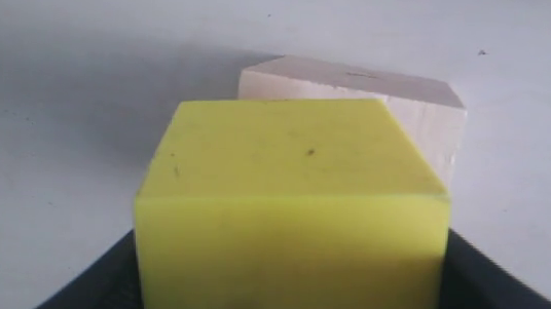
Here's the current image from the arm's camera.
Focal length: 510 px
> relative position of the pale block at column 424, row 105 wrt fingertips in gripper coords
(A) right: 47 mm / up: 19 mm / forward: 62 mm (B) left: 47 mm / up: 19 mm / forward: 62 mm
A
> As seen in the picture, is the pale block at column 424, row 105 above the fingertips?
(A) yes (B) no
A
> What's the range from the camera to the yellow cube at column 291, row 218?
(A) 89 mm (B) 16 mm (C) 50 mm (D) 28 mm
A
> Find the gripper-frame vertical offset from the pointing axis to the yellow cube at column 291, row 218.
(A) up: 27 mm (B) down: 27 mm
A
